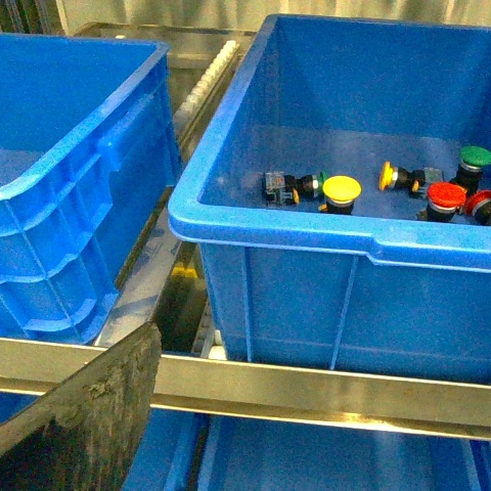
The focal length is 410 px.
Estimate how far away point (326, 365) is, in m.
0.332
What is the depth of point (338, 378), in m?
0.319
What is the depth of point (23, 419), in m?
0.065
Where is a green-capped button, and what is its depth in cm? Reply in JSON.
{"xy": [476, 155], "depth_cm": 52.2}
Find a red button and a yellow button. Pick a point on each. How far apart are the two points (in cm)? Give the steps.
Red button: pixel (446, 194), depth ≈ 46.8 cm
Yellow button: pixel (340, 188), depth ≈ 44.7 cm
Difference across the image ≈ 12.6 cm
Depth difference = 46.8 - 44.7 = 2.1 cm
Straight-line distance = sqrt(difference across the image^2 + depth difference^2) = sqrt(12.6^2 + 2.1^2) = 12.8 cm
